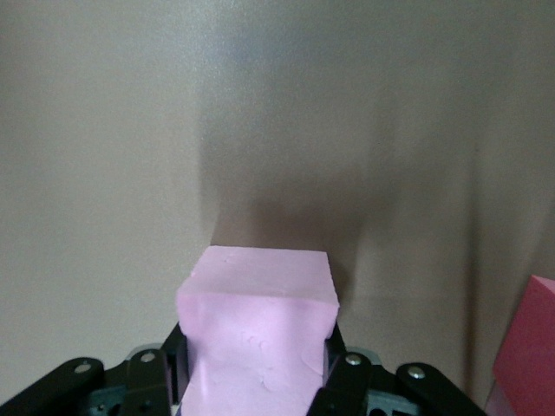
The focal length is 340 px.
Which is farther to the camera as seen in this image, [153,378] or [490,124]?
[490,124]

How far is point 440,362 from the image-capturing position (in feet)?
0.615

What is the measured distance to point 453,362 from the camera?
187mm

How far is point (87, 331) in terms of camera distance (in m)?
0.200

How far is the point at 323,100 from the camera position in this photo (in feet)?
0.530

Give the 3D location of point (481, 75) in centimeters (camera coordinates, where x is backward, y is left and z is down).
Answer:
(-15.4, -9.3, -6.3)

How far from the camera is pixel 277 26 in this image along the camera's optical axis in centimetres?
15.6

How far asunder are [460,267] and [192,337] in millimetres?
137

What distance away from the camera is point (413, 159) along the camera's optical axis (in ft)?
0.540

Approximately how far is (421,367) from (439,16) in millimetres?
147

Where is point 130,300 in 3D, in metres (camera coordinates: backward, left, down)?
(-0.193, 0.086, 0.051)

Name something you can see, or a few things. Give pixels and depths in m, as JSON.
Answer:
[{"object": "pink block", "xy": [261, 303], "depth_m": 0.125}]

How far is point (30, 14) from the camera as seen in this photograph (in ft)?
0.534

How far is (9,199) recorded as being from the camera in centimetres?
18.5

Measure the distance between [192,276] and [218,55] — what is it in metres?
0.104

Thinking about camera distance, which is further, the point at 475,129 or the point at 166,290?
the point at 166,290

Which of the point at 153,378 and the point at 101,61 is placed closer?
the point at 153,378

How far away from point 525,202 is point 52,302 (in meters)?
0.265
